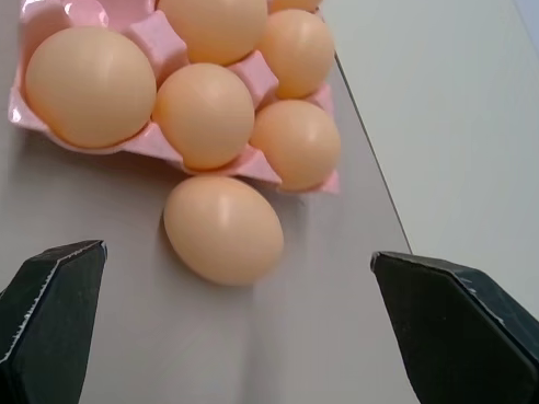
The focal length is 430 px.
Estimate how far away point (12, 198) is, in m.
0.15
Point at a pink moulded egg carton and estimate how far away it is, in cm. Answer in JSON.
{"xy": [116, 0], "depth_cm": 17.0}
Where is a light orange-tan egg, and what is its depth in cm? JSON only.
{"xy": [297, 135], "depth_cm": 17.3}
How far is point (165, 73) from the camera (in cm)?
15.9
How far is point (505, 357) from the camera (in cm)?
6.1
